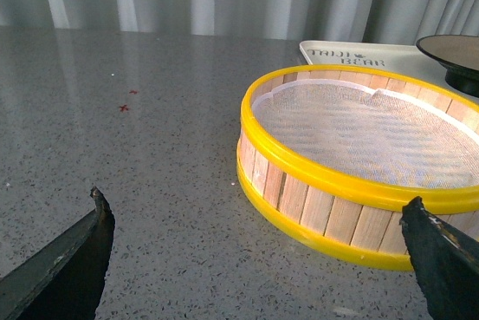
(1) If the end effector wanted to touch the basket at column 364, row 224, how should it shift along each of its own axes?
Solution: 80 millimeters to the right, 83 millimeters down, 85 millimeters forward.
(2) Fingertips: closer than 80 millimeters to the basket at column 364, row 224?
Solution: No.
